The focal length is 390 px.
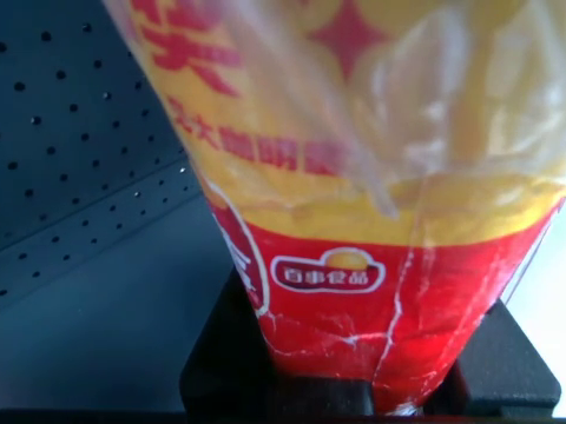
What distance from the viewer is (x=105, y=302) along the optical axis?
33.0 centimetres

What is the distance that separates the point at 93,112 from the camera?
0.960 ft

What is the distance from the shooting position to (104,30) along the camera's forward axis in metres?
0.27

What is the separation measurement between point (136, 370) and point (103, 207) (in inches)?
5.35

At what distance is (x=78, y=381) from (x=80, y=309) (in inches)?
2.35

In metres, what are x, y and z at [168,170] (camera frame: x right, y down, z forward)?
(-0.106, -0.039, 0.374)

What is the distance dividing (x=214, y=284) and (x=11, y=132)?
0.18 m

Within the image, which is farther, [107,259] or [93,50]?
[107,259]

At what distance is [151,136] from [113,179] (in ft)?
0.16

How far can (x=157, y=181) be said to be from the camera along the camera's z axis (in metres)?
0.37

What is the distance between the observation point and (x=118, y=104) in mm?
303

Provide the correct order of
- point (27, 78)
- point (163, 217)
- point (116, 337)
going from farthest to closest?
point (163, 217) → point (116, 337) → point (27, 78)

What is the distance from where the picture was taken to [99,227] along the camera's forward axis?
34.8cm

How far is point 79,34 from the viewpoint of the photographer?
0.26m

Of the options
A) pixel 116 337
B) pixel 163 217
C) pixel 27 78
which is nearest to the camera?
pixel 27 78

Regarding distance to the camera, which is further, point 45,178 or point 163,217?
point 163,217

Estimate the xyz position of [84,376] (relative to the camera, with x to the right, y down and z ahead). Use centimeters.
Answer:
(-14.1, 11.7, 28.7)

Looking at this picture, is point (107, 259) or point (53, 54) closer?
point (53, 54)

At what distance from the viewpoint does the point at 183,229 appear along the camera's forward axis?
392 mm

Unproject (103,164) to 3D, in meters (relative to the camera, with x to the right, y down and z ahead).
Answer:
(-0.141, -0.038, 0.320)

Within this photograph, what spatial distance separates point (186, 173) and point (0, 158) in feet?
0.51

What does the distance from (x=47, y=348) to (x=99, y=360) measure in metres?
0.04

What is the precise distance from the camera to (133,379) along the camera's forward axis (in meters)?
0.29
